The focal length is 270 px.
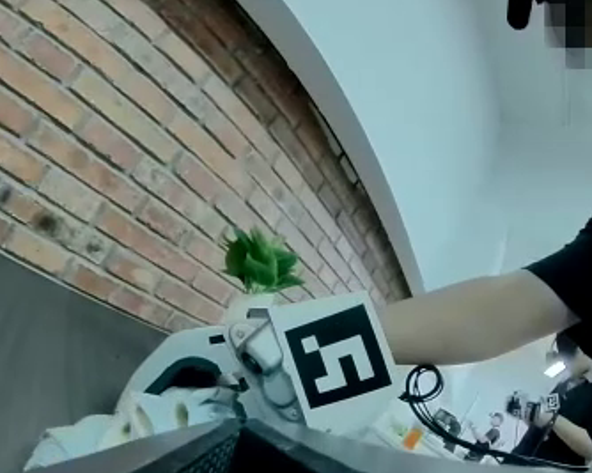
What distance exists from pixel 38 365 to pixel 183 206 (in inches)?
16.38

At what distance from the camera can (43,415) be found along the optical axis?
4.88 inches

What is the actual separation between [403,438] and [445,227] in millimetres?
1057

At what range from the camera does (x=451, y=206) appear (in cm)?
126.5

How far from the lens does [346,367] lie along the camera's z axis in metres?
0.143

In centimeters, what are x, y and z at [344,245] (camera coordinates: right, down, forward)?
(17.2, 2.9, 96.0)

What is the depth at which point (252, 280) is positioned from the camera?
0.422 metres

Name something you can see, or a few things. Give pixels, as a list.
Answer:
- umbrella (121, 424)

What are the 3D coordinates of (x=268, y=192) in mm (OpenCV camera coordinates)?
(-68, -114, 688)

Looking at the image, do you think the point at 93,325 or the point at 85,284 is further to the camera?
the point at 85,284

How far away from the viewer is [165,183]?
1.651 ft

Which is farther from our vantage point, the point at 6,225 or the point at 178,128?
the point at 178,128

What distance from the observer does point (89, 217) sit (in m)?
0.406

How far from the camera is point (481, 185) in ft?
5.381

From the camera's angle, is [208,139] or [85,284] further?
[208,139]

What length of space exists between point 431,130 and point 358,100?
480mm

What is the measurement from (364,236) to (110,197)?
85.1 centimetres

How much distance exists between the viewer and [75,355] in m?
0.231
